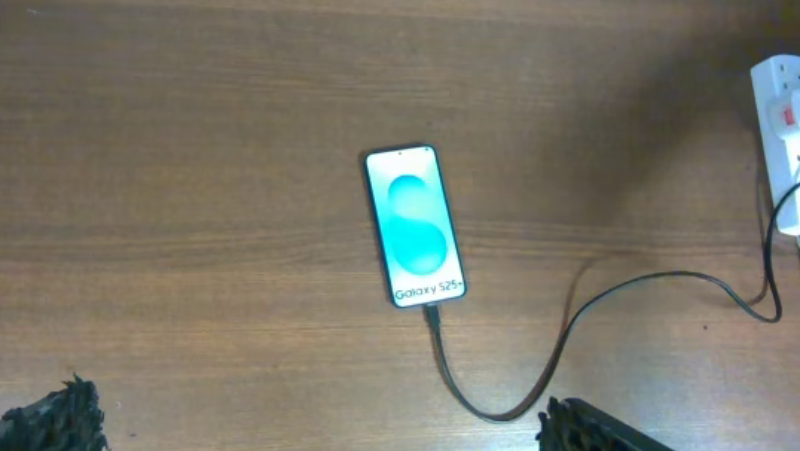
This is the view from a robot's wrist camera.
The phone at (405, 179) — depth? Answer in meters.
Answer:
0.492 meters
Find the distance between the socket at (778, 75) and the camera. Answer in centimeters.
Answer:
55.0 centimeters
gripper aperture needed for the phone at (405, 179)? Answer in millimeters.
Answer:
77 millimeters
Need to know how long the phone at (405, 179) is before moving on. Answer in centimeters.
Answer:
16.1 centimeters
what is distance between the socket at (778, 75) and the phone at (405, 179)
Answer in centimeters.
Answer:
46.1 centimeters
